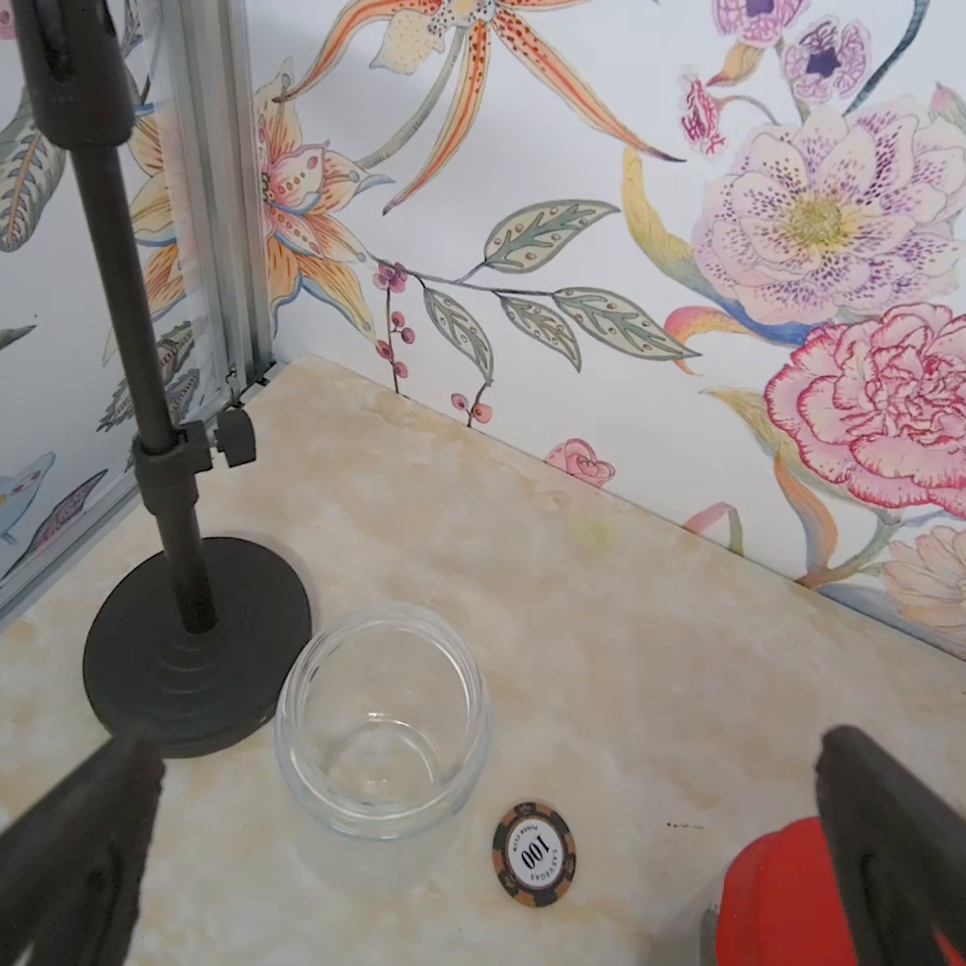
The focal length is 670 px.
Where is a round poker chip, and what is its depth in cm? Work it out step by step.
Location: (532, 852)
Edge pixels: (492, 860), (575, 849)
Size in the image = sqrt((575 - 492)**2 + (860 - 849)**2) = 84 px
Physical size ~ 4.0 cm
Depth = focal length * physical size / size in the image = 670 * 4.0 / 84 = 31.9 cm
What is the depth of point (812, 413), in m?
0.383
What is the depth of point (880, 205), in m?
0.314
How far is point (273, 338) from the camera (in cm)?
54.7
